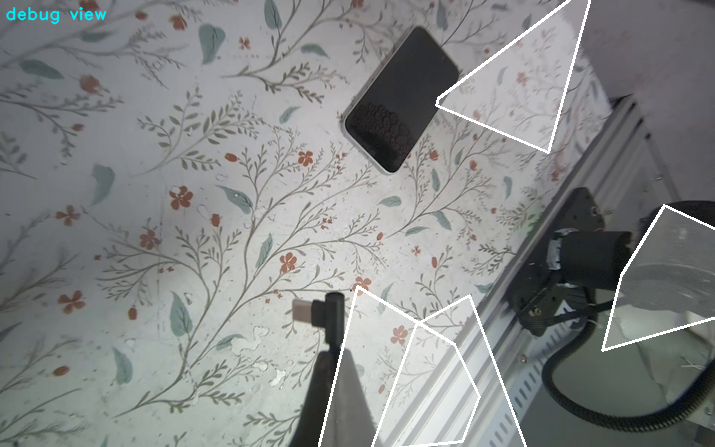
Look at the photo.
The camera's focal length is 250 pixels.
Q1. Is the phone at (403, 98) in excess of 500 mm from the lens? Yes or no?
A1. No

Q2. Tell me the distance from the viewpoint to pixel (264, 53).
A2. 210 mm

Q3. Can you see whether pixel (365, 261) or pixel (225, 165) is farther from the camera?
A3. Pixel (365, 261)

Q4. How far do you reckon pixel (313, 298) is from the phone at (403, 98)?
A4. 195 mm

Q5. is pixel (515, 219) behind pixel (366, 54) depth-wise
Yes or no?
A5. Yes

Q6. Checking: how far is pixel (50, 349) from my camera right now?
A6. 162 mm

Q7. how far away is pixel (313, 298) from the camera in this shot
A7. 216 mm

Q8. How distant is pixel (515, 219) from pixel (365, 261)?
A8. 202 mm

